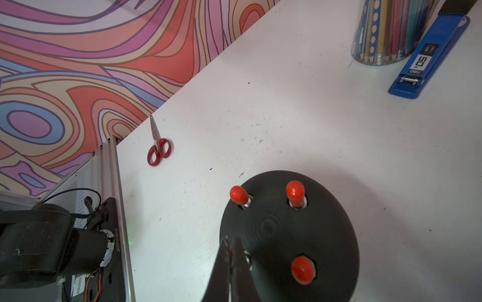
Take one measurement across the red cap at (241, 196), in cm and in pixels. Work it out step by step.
Real span ~ 1.7 cm
Opposite edges: (230, 189), (248, 201)
Span in pixels = sqrt((248 - 230)**2 + (201 - 189)**2) = 22 px
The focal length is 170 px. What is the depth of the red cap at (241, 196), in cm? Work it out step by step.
Distance from the camera = focal length * real span / span in pixels = 170 * 1.7 / 22 = 13.1 cm
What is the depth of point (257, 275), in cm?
11.1
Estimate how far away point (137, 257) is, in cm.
29.1
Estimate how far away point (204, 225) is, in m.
0.268
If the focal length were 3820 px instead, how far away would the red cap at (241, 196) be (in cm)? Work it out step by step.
Distance from the camera = focal length * real span / span in pixels = 3820 * 1.7 / 22 = 295.2 cm
